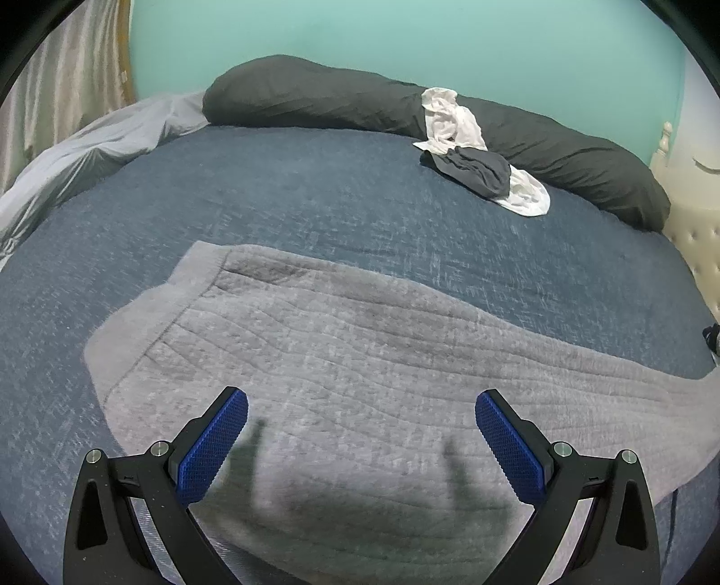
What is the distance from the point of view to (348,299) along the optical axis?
208 millimetres

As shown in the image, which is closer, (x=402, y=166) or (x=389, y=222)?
(x=389, y=222)

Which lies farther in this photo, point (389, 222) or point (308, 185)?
point (308, 185)

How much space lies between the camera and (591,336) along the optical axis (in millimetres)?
251

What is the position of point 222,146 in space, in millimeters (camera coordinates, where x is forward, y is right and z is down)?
(556, -351, -408)

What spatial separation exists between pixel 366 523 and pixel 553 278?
1.231 ft

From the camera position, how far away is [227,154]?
513 millimetres

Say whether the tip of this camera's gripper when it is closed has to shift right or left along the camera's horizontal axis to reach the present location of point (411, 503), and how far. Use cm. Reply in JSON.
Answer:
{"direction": "right", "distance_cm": 2.7}

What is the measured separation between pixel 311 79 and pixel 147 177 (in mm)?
564

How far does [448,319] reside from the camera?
188mm

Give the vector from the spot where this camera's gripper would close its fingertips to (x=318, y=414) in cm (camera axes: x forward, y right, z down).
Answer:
(1.5, -2.3, 2.6)

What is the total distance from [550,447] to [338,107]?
83.9 centimetres

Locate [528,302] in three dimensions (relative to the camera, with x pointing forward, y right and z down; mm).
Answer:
(276, 193, -5)

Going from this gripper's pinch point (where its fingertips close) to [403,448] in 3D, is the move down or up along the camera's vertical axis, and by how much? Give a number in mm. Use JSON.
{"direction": "down", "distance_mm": 48}

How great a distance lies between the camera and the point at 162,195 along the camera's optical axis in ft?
1.188

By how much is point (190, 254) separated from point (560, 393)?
12.54 inches

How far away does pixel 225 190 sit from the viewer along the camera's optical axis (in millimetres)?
379

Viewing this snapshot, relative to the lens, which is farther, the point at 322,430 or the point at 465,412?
the point at 465,412

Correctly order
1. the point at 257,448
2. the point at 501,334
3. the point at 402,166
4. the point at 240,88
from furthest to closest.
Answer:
1. the point at 240,88
2. the point at 402,166
3. the point at 501,334
4. the point at 257,448

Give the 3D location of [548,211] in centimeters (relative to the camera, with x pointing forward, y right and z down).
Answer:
(51.7, 44.6, -22.4)

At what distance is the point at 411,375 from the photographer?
18.4 centimetres

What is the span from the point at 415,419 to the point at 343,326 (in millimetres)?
82

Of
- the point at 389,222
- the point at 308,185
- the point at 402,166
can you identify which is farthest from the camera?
the point at 402,166

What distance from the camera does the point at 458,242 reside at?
34.0 cm

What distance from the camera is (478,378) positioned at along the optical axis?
179 mm

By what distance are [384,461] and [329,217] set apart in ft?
0.955

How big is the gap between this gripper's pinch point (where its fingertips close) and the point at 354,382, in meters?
0.043
